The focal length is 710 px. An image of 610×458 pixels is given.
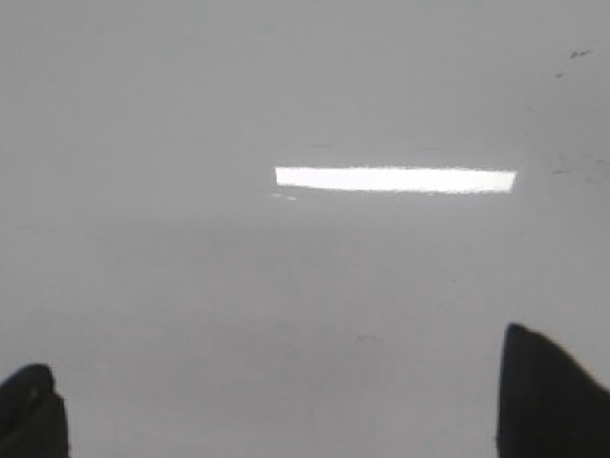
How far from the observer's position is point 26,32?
0.37 m

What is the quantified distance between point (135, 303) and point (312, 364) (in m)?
0.10

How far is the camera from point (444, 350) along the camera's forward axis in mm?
371

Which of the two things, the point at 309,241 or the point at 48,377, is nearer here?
the point at 48,377

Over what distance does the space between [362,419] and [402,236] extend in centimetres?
9.6

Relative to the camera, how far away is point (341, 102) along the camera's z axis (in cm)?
36.9

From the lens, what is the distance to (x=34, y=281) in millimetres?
378

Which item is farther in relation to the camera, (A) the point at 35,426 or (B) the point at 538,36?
(B) the point at 538,36

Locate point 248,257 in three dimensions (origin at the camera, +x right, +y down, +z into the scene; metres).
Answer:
(-0.030, 0.015, 0.373)

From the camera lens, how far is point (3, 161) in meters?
0.38

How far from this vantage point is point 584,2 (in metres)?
0.36

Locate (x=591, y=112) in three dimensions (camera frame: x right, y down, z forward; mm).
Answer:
(143, -58, 365)

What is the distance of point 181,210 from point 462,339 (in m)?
0.16

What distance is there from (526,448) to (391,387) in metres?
0.27

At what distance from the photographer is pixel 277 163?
0.37 meters

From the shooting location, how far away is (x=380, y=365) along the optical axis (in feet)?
1.22

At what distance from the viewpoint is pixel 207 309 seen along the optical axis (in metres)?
0.37

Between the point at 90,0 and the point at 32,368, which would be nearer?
the point at 32,368

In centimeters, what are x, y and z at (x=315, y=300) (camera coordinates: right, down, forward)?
(0.5, 3.7, 37.2)

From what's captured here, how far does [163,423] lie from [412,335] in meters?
0.14

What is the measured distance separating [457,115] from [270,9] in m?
0.11
